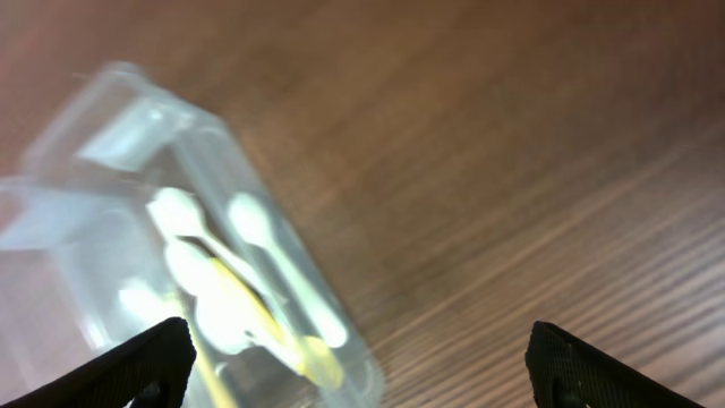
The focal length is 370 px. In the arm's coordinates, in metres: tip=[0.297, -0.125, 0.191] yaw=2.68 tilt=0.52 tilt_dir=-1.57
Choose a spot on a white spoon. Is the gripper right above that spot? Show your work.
White spoon: pixel (247, 211)
Spot straight below the gripper: (423, 255)
Gap right in the picture ≈ -0.153 m
Gap up in the picture ≈ 0.034 m
Picture right, in the arm's axes = (cos(yaw), sin(yaw)) = (cos(2.68), sin(2.68)) = (-0.895, 0.445)
Picture up, in the arm's axes = (-sin(yaw), cos(yaw)) = (-0.445, -0.895)
Move = gap right * picture right + gap up * picture up = -0.153 * (-0.895, 0.445) + 0.034 * (-0.445, -0.895) = (0.122, -0.099) m
Target = tip + move = (0.297, -0.125) + (0.122, -0.099) = (0.419, -0.224) m
Length of the move = sqrt(0.122^2 + (-0.099)^2) = 0.157 m
Lined up (within 0.02 m)? 0.157 >= 0.02, so no
